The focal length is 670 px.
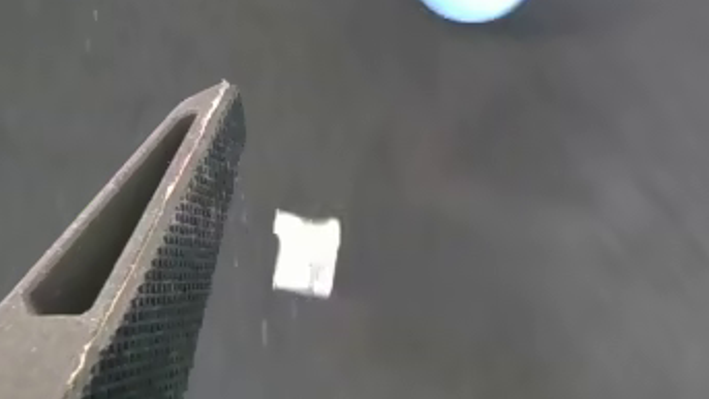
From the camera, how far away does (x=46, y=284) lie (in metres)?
0.088

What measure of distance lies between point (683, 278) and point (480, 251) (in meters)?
0.074

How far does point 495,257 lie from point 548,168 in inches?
1.61

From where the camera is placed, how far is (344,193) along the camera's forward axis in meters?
0.259

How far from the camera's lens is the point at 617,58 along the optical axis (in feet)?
0.855

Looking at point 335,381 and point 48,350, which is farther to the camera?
point 335,381

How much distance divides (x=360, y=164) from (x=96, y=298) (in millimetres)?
176

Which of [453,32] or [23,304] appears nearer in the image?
[23,304]

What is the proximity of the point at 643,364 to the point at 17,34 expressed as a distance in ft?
0.940

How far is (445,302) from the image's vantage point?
242mm

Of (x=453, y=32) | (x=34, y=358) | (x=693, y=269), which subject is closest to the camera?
(x=34, y=358)

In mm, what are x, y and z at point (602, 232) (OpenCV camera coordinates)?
(93, 12, 241)

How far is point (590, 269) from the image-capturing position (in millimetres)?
239

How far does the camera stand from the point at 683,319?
22.9cm

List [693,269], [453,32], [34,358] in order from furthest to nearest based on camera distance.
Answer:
[453,32]
[693,269]
[34,358]

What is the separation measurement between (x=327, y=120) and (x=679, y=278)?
0.146 metres

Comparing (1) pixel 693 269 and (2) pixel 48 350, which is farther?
(1) pixel 693 269

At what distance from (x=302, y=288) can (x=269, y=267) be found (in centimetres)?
1.5

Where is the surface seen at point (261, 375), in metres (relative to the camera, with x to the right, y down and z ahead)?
(-0.031, 0.061, 0.246)

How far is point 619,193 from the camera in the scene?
245 millimetres

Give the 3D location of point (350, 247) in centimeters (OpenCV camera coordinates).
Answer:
(0.0, 1.7, 25.3)

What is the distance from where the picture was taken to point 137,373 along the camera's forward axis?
0.086 meters

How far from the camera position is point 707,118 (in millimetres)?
248
